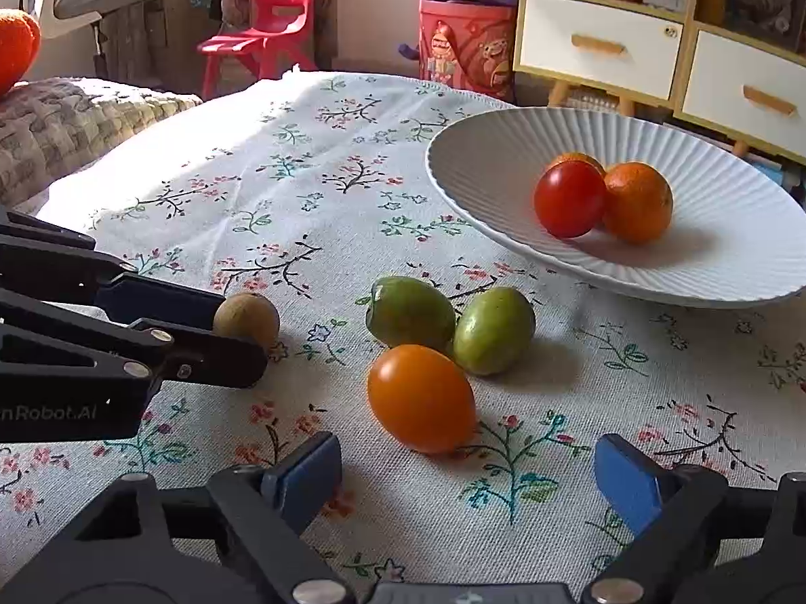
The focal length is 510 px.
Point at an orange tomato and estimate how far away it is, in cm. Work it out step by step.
Position in the image: (420, 394)
Edges: (379, 355), (466, 442)
Apparent span = sqrt((466 - 379)^2 + (442 - 355)^2) = 123 px
Physical span ≈ 3.8 cm
Depth = focal length * physical span / apparent span = 510 * 3.8 / 123 = 15.8 cm
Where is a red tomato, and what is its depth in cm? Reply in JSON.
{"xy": [571, 192], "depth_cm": 22.2}
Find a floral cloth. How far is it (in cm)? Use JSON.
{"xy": [292, 190], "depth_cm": 27.7}
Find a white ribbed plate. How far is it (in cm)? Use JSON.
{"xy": [736, 245], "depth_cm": 23.6}
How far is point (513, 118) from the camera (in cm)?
29.6
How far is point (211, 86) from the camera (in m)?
1.26
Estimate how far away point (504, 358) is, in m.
0.18
